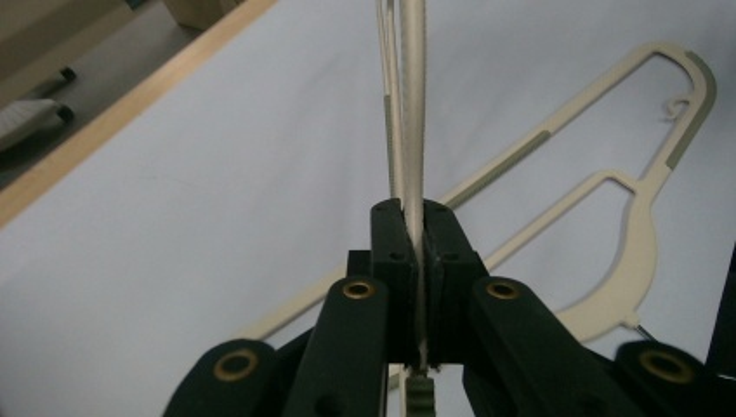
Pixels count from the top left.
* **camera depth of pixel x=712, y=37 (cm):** 29.5
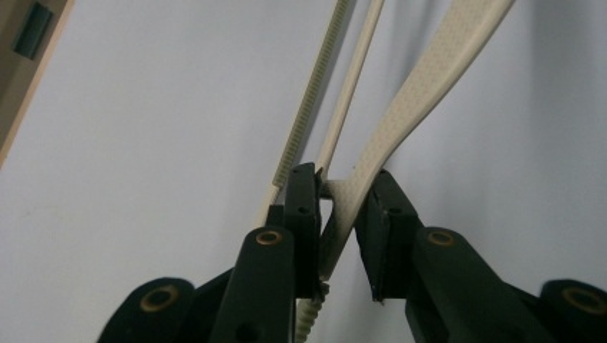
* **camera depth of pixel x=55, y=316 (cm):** 22.0
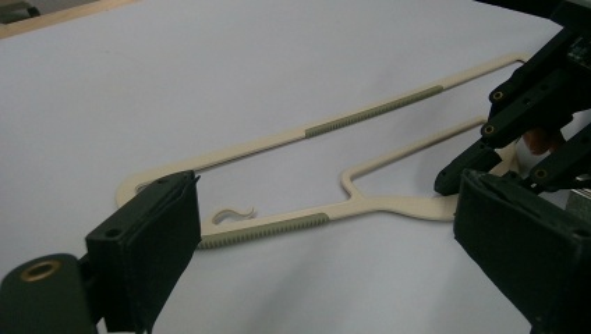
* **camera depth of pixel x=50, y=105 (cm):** 24.9
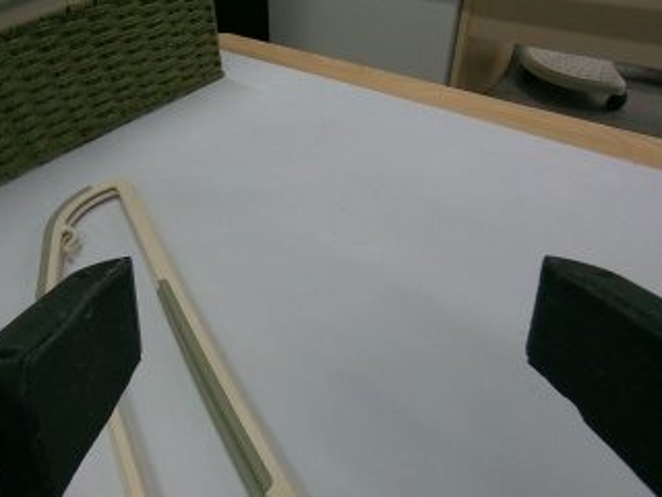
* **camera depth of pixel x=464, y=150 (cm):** 40.4
